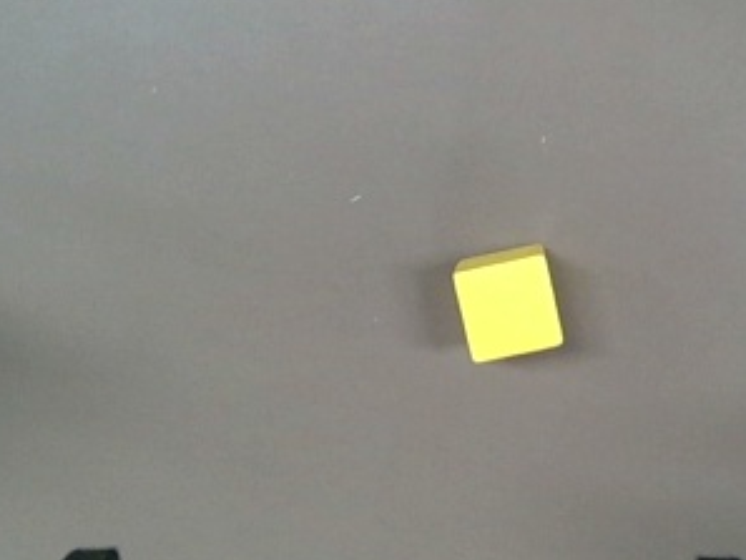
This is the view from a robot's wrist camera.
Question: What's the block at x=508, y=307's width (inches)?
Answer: The span of the block at x=508, y=307 from edge to edge is 2.1 in.

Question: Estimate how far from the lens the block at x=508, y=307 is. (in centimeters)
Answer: The block at x=508, y=307 sits 51.1 cm from the camera.

